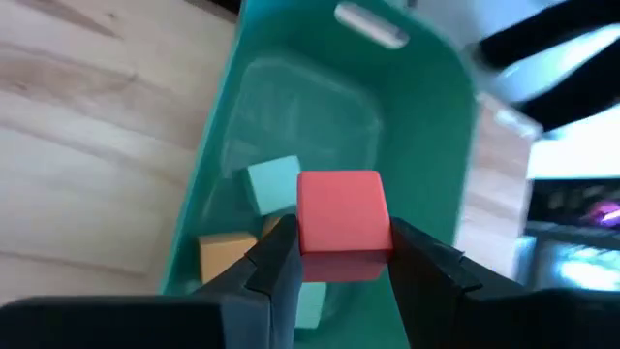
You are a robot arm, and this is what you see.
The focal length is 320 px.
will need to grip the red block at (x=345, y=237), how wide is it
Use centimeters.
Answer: Around 2.9 cm, I'd say.
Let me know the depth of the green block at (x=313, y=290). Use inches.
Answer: The depth is 7.7 in.
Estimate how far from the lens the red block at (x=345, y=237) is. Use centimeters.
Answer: It's about 9.6 cm away.
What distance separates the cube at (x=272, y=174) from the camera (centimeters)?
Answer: About 18.2 cm from the camera.
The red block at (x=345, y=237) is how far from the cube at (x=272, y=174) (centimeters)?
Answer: I'd say 9.4 cm.
